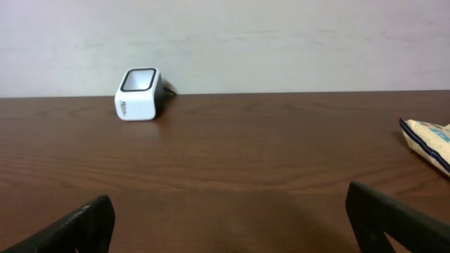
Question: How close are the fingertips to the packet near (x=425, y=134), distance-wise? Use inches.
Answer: ~14.9 inches

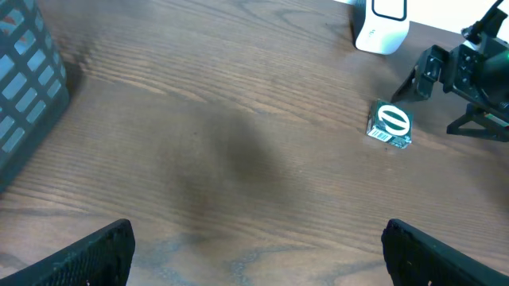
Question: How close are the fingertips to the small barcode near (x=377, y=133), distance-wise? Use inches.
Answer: ~14.6 inches

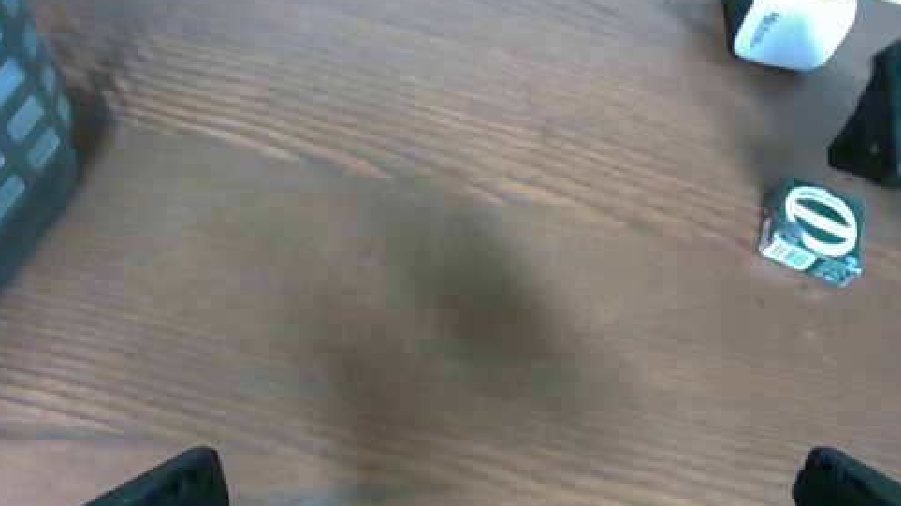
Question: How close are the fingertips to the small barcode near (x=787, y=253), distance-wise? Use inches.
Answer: ~14.6 inches

